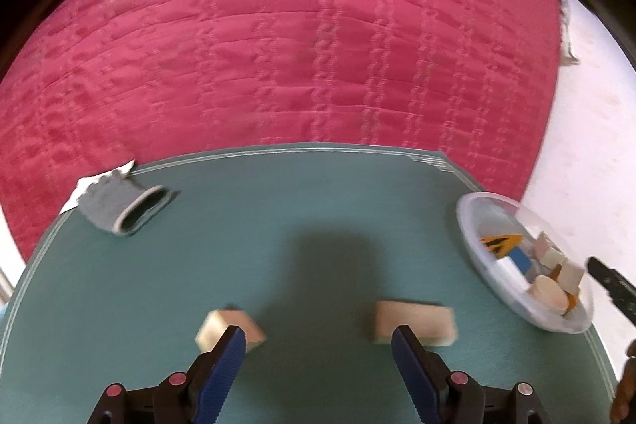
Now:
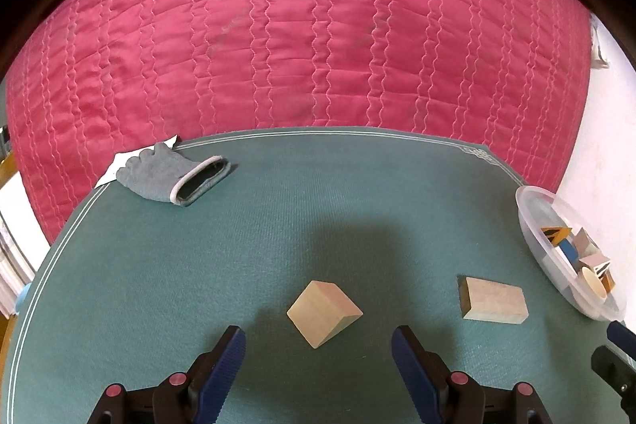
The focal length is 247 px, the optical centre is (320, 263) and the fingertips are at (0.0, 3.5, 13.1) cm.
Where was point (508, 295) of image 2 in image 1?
[429, 317]
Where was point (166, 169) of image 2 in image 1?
[116, 199]
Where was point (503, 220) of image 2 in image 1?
[447, 232]
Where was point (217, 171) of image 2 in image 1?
[159, 199]
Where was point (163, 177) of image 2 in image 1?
[112, 207]
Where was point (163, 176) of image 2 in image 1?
[112, 206]
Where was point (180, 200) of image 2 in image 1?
[123, 231]
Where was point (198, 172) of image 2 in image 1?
[140, 202]
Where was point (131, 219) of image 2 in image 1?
[88, 248]
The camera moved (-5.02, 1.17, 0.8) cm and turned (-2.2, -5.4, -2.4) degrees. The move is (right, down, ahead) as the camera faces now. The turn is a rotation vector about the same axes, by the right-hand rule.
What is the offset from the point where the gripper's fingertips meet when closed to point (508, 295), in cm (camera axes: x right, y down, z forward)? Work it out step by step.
Same point in image 1: (429, 317)
Lens distortion: too large to triangulate
Depth ≈ 14.6 cm
Right of the camera ≈ 14.2 cm
Down from the camera ≈ 2.5 cm
Offset = (right, down, depth) - fingertips = (14.2, 2.5, 14.6) - (0.0, 3.5, 13.1) = (14.2, -1.0, 1.5) cm
Between the fingers? no
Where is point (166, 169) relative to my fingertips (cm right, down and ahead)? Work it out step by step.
Same point in image 1: (116, 199)
Lens distortion: too large to triangulate
Depth ≈ 24.6 cm
Right of the camera ≈ -19.1 cm
Down from the camera ≈ -11.6 cm
Offset = (right, down, depth) - fingertips = (-19.1, -11.6, 24.6) - (0.0, 3.5, 13.1) = (-19.1, -15.1, 11.5) cm
Between the fingers? no
